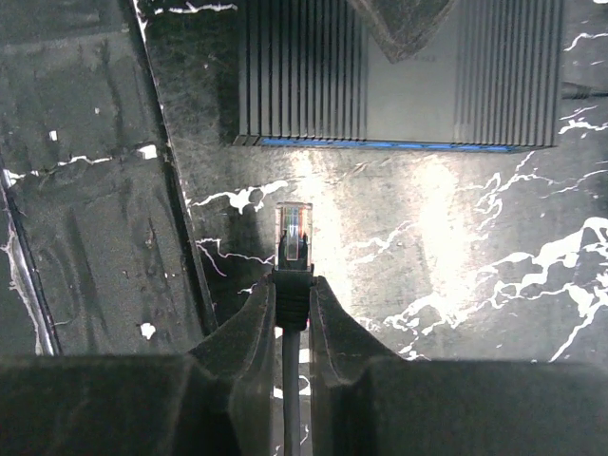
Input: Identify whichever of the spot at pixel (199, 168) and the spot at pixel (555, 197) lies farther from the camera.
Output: the spot at pixel (555, 197)
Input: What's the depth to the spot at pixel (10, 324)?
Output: 165 mm
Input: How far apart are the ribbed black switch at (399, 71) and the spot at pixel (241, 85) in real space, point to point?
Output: 63 mm
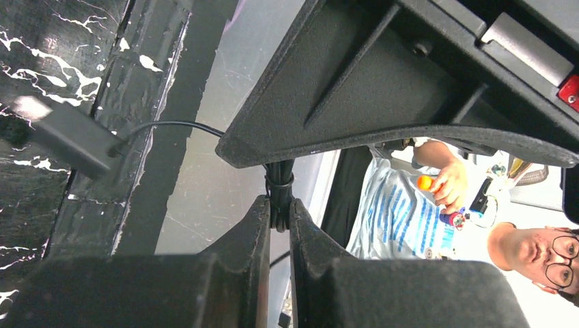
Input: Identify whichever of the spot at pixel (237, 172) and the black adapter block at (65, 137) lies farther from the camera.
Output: the spot at pixel (237, 172)
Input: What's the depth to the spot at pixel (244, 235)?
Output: 91 mm
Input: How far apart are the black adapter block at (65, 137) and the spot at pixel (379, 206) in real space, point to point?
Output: 948 mm
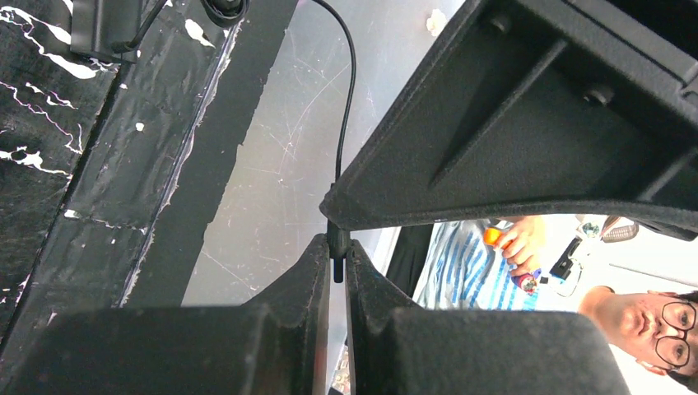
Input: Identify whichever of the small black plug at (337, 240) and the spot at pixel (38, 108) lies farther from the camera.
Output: the spot at pixel (38, 108)
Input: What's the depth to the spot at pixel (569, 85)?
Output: 91 mm
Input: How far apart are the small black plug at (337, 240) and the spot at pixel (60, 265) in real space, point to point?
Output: 228 mm
